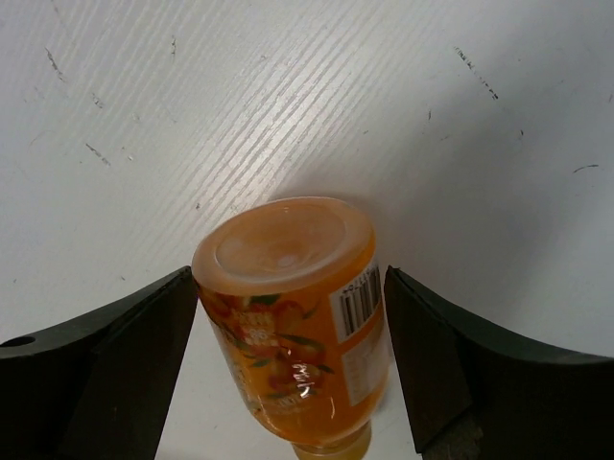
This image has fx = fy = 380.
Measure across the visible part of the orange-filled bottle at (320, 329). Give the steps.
Real span ~ 6.0 cm
Endpoints: (219, 341), (384, 322)
Span in pixels = sqrt((384 - 219)**2 + (341 - 322)**2) = 166 px
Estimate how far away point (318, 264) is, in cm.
12.2
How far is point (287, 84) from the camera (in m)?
0.158
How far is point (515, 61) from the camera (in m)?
0.143
